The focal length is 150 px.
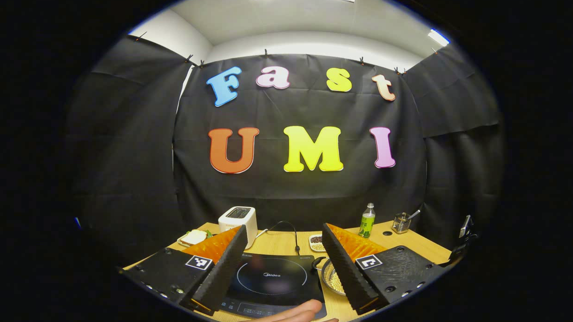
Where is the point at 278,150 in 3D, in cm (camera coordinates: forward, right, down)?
(82.7, -4.7, -6.5)

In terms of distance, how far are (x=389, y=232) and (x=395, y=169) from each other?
456 millimetres

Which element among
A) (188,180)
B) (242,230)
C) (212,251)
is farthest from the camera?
(188,180)

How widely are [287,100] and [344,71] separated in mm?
539

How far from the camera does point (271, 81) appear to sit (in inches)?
33.62

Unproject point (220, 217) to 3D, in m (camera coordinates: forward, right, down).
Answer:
(0.507, -0.259, 0.251)

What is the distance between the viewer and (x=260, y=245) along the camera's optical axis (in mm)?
538

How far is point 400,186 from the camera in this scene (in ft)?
2.462

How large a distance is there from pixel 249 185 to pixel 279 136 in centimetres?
35.2

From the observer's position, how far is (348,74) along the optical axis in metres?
0.854

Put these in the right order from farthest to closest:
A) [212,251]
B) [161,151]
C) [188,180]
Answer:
[188,180] → [161,151] → [212,251]

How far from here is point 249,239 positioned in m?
0.507

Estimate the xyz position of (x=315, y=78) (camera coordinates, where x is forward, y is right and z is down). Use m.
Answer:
(0.854, 0.194, -0.640)

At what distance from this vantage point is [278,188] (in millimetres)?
811

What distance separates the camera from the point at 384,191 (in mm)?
756

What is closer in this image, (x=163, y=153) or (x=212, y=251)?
(x=212, y=251)

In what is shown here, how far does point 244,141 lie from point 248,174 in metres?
0.209

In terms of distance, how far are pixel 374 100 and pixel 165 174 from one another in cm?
146.1

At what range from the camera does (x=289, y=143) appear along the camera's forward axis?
0.824 metres

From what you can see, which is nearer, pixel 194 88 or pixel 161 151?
pixel 161 151

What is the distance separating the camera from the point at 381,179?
0.769 meters

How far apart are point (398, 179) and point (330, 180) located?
1.594 feet
